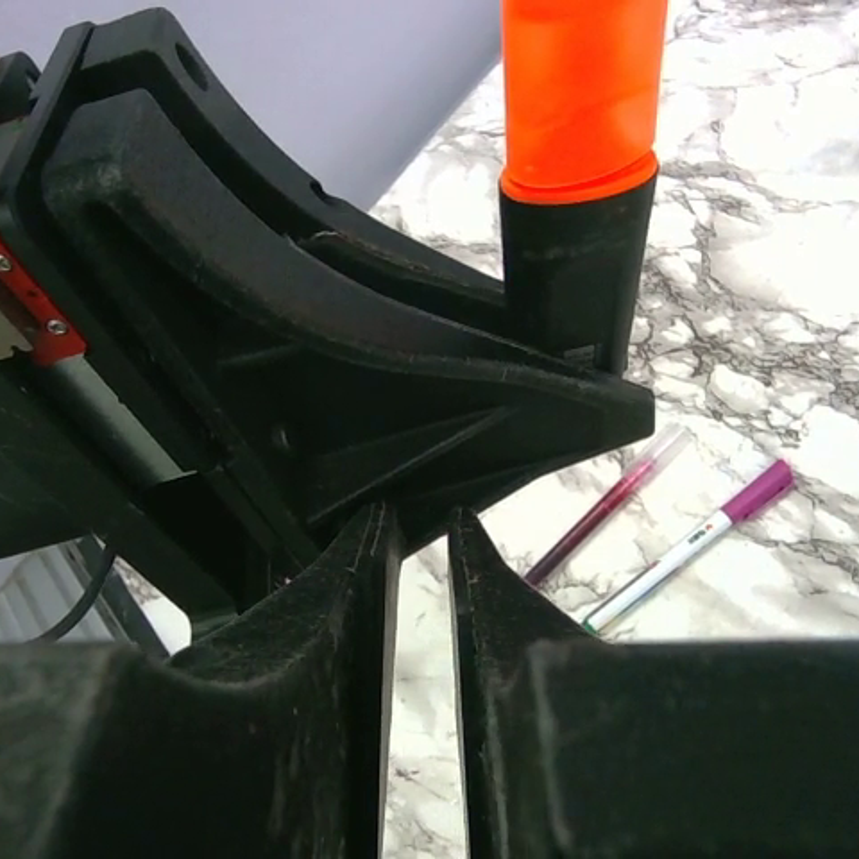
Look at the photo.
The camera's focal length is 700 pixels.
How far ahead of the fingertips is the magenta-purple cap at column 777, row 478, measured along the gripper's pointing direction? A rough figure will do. 14 cm
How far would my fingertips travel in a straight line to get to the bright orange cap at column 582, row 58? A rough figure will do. 9 cm
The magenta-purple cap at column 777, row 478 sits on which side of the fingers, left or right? right
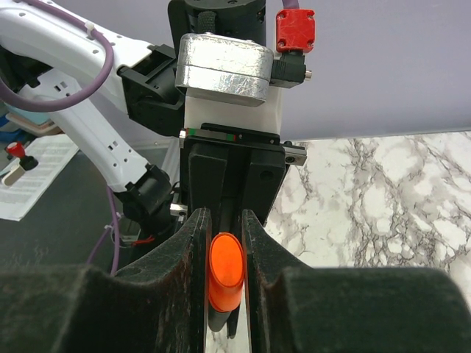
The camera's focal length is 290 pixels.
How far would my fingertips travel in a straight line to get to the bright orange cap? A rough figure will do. 3 cm
